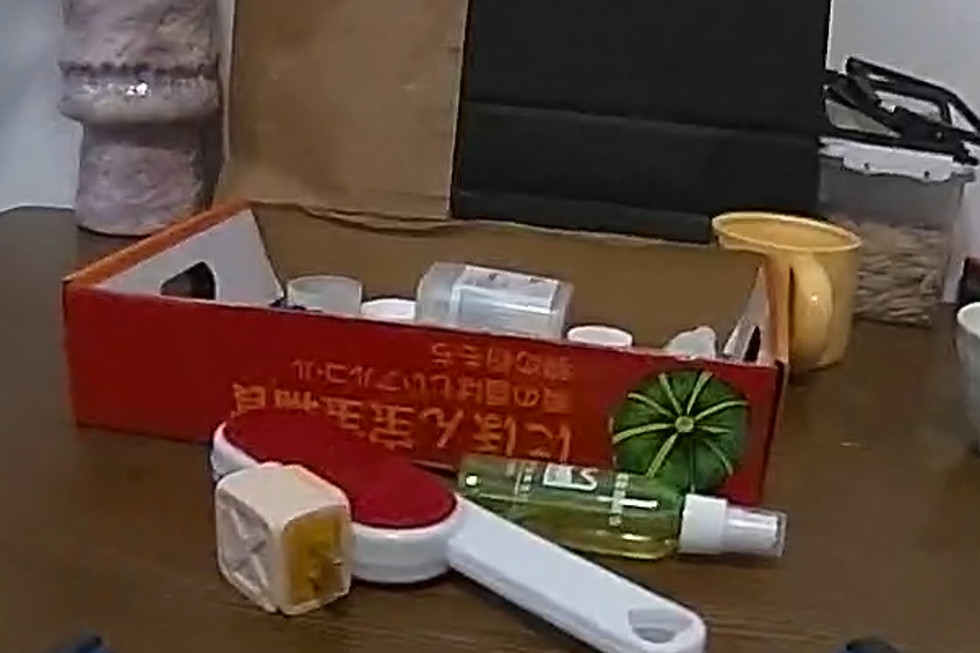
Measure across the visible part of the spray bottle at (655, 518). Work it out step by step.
Actual size ~ 12.7 cm
Endpoints: (460, 494), (782, 535)
Size in the image = sqrt((782 - 460)**2 + (535 - 494)**2) = 325 px
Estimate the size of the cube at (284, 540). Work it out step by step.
Actual size ~ 5.5 cm
Endpoints: (284, 465), (284, 614)
Size in the image = 614 - 465 = 149 px
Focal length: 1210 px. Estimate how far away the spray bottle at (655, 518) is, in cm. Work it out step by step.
Distance from the camera = focal length * actual size / size in the image = 1210 * 12.7 / 325 = 47.3 cm
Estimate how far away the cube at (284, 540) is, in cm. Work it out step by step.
Distance from the camera = focal length * actual size / size in the image = 1210 * 5.5 / 149 = 44.7 cm
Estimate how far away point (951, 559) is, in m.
0.485
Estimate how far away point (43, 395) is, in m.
0.605
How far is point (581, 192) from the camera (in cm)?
85.5
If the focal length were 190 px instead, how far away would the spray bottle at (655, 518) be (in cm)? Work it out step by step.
Distance from the camera = focal length * actual size / size in the image = 190 * 12.7 / 325 = 7.4 cm
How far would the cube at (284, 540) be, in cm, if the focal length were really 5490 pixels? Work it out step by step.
Distance from the camera = focal length * actual size / size in the image = 5490 * 5.5 / 149 = 202.7 cm
